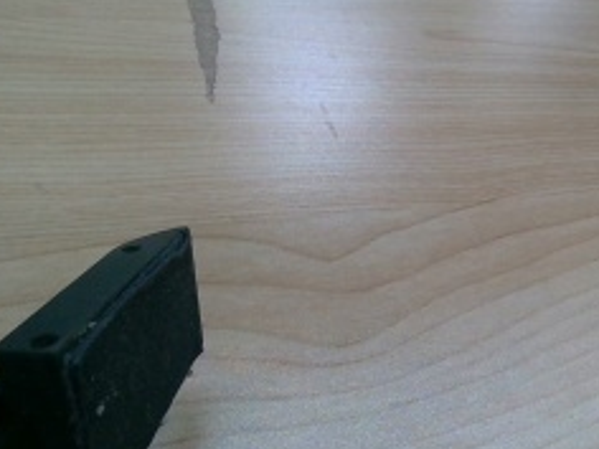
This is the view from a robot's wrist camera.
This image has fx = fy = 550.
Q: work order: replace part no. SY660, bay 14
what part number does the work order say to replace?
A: the work order says to replace part no. SY660.
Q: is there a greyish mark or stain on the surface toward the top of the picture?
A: yes, there is
Q: What is the depth value of the dark scuff at (199, 21)? (in millimeters) Roughly is fine.
A: 205 mm
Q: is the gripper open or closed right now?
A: you can't really tell, since only one part of it shows at the edge of the view.
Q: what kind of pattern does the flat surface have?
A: it has a light brown wood grain with wavy lines.
Q: Camera-to-surface at (397, 196) range? (in millimeters) Roughly is fine.
A: 159 mm
